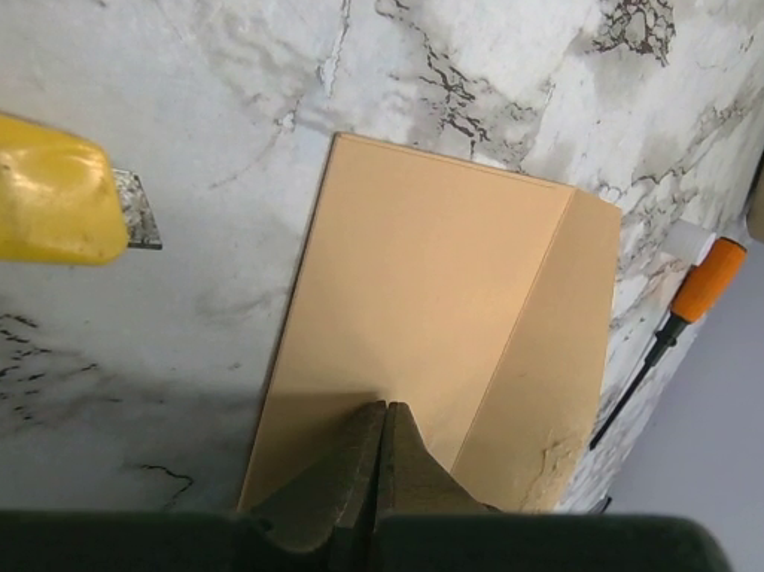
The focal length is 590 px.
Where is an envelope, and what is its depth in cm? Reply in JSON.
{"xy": [420, 274], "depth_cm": 13.7}
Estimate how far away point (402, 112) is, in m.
0.11
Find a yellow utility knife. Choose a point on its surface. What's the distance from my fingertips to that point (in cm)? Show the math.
Where the fingertips would meet: at (383, 415), depth ≈ 14.9 cm
Yellow utility knife: at (18, 200), depth ≈ 5.6 cm
Ahead = object depth - fingertip depth = 5.6 - 14.9 = -9.3 cm
Right of the fingertips ≈ -3.1 cm
Down from the fingertips ≈ -3.3 cm
Total distance = sqrt(ahead^2 + right^2 + down^2) = sqrt((-9.3)^2 + (-3.1)^2 + (-3.3)^2) = 10.3 cm
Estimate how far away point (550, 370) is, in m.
0.20
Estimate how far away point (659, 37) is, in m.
0.18
